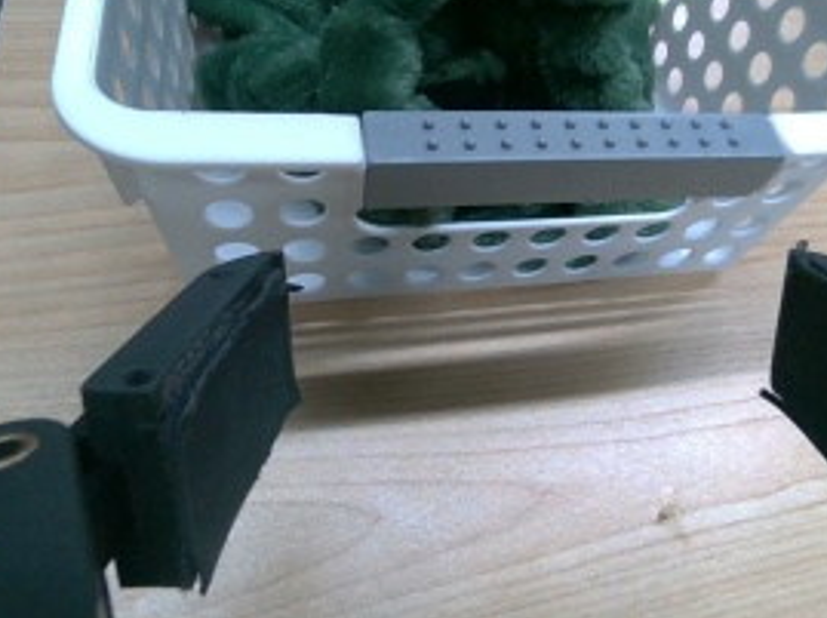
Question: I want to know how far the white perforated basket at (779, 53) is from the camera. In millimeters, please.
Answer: 180 mm.

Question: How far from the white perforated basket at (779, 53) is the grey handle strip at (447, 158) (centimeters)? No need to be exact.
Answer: 12 cm.

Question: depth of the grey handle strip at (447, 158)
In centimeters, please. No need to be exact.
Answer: 11 cm.

